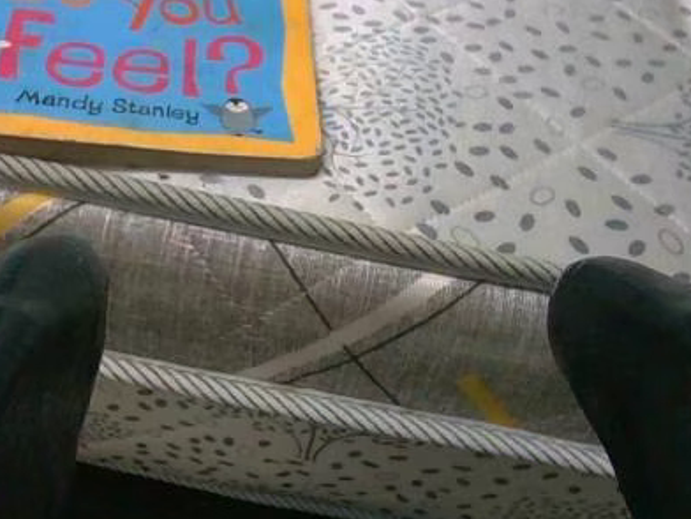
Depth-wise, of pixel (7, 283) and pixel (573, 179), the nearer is pixel (7, 283).
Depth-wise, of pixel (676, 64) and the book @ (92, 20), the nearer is the book @ (92, 20).
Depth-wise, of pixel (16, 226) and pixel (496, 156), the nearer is pixel (16, 226).
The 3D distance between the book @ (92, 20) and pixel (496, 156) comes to 7 inches.
